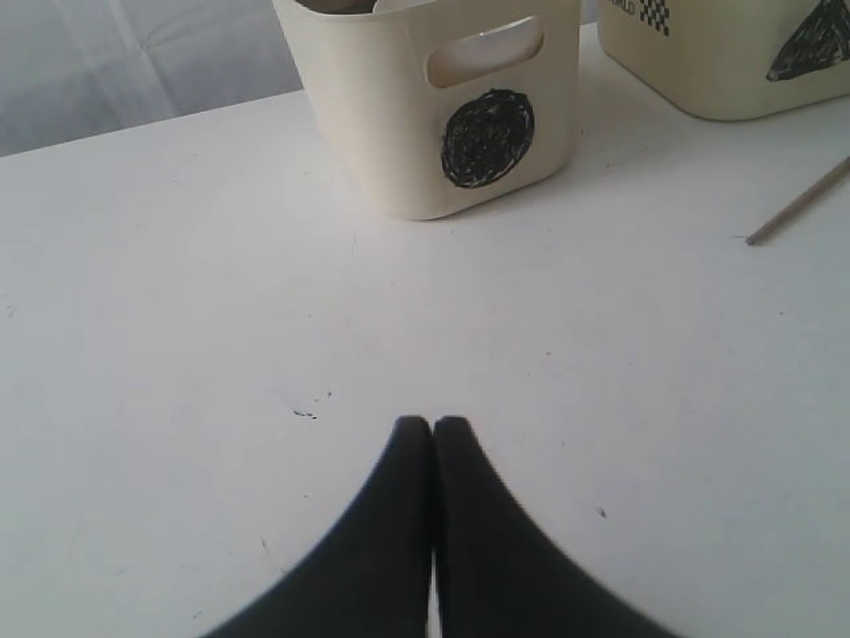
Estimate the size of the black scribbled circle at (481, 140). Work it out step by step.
Real size ≈ 6.8 cm
Edge pixels: (442, 162), (533, 114)
Apparent size = √((533 - 442)² + (162 - 114)²) = 103 px
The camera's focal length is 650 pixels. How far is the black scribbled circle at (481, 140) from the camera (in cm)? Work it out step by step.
Distance from the camera = focal length · real size / apparent size = 650 · 6.8 / 103 = 42.9 cm
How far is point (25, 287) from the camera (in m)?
0.472
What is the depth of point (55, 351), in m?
0.406
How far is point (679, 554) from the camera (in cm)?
24.3
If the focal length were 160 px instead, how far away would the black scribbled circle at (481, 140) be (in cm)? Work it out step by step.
Distance from the camera = focal length · real size / apparent size = 160 · 6.8 / 103 = 10.6 cm
